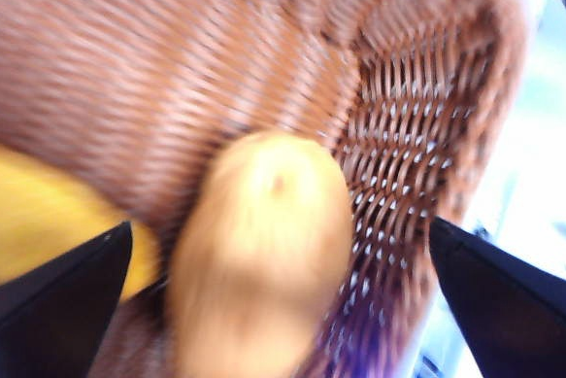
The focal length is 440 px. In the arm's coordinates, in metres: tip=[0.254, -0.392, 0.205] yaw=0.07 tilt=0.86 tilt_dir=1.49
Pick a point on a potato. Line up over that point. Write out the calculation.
Potato: at (260, 247)
Going straight down, the gripper lands at: (259, 273)
Error right in the image ≈ 0.001 m
Error up in the image ≈ 0.010 m
Image right, in the arm's axes = (cos(yaw), sin(yaw)) = (cos(0.07), sin(0.07)) = (0.998, 0.070)
Image up, in the arm's axes = (-sin(yaw), cos(yaw)) = (-0.070, 0.998)
Move = error right × image right + error up × image up = 0.001 × (0.998, 0.070) + 0.010 × (-0.070, 0.998) = (0.000, 0.010) m
Target = tip + move = (0.254, -0.392) + (0.000, 0.010) = (0.254, -0.382) m
Length of the move = √(0.000² + 0.010²) = 0.010 m
Lined up before moving (within 0.02 m)? 0.010 < 0.02, so yes
